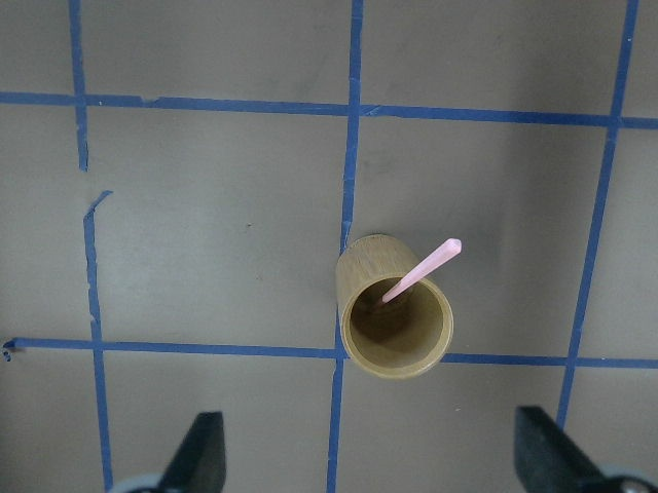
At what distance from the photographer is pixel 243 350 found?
0.479 metres

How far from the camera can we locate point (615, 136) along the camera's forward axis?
0.431m

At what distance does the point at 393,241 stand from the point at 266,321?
15.1 cm

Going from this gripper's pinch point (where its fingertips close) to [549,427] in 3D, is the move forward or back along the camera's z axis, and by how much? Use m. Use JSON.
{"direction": "back", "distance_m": 0.031}

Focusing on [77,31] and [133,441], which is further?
[133,441]

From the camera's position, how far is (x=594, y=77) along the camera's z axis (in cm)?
41.8

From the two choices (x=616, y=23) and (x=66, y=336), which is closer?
(x=616, y=23)

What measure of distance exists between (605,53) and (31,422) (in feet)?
2.187

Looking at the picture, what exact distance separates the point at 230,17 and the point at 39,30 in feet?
0.546

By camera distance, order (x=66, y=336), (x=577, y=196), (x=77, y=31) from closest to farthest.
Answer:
(x=77, y=31)
(x=577, y=196)
(x=66, y=336)

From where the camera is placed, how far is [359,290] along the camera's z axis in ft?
1.089

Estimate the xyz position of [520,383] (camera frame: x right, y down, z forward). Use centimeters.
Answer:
(19.2, 14.5, 49.0)

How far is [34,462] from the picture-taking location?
20.12 inches

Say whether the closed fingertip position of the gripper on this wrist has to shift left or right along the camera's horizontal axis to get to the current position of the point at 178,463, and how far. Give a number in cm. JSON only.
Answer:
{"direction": "left", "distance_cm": 4.8}

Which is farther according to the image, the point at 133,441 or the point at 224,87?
the point at 133,441

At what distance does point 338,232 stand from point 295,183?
0.062 m

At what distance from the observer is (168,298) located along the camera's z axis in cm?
46.6

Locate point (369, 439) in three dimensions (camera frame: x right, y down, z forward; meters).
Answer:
(0.037, 0.208, 0.505)

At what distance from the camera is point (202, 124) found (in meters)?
0.427

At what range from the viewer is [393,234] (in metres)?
0.452

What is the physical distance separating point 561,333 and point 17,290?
0.541 m

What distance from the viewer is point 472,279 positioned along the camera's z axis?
1.519 feet

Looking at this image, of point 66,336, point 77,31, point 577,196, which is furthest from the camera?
point 66,336

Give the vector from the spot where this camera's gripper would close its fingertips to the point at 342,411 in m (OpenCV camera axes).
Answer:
(-0.003, 0.116, 0.337)

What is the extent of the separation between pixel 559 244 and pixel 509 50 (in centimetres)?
18.6

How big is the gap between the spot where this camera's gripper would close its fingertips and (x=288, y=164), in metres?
0.311

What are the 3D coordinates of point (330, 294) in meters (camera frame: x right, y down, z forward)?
(-0.005, 0.050, 0.465)
